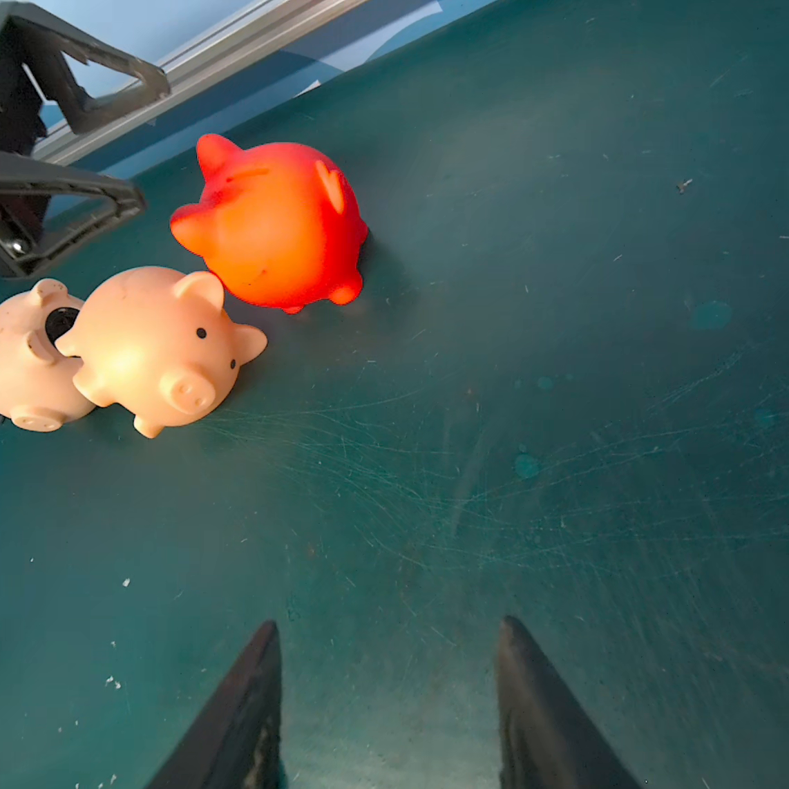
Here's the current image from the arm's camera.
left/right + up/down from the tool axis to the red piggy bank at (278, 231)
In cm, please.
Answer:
left by 6.7cm, up by 3.8cm
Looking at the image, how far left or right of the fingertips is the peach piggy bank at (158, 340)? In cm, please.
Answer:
left by 14.9cm
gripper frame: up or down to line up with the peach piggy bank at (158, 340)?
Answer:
down
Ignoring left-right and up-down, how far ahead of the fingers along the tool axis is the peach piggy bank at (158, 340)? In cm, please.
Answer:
23.0cm
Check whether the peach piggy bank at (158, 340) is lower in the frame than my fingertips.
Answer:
no
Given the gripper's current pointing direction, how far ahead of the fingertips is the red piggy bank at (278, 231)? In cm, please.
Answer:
25.3cm
